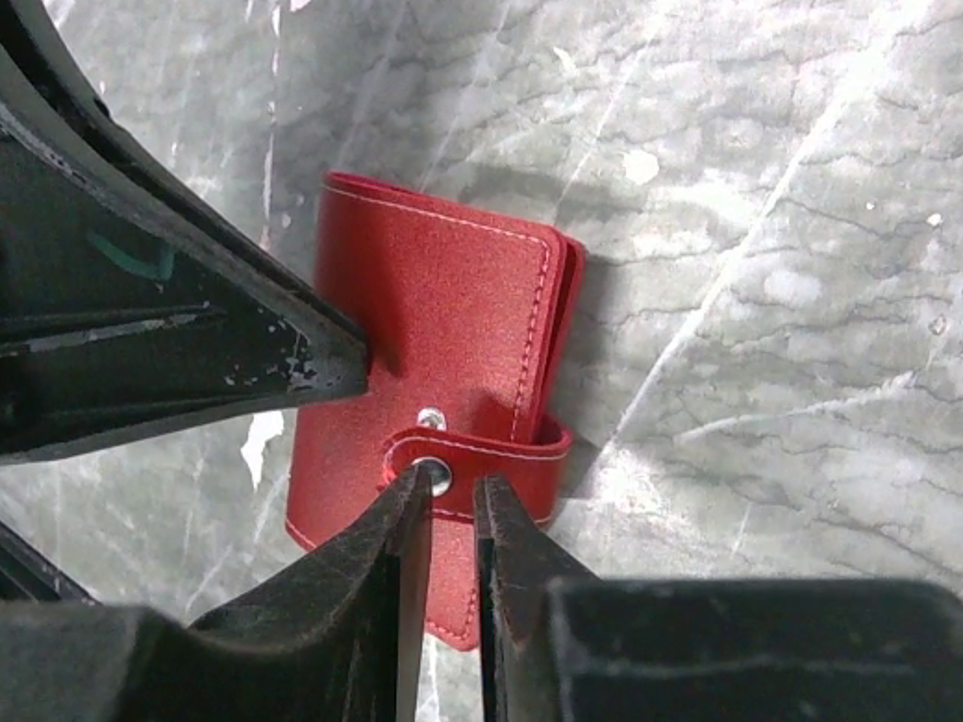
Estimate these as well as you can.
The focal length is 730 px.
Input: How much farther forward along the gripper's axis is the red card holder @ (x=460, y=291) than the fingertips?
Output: 0.040 meters
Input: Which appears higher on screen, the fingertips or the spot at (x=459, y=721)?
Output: the fingertips
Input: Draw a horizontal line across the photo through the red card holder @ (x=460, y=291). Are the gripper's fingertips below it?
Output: yes
